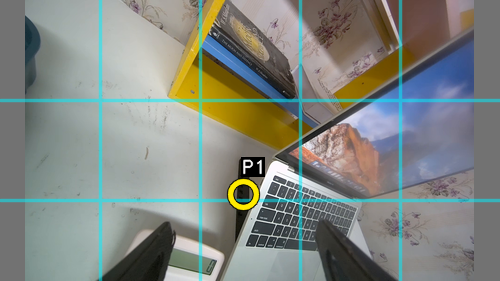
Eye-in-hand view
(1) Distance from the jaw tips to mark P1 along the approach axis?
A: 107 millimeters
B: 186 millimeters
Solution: B
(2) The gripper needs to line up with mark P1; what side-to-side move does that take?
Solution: Left 7 millimeters.
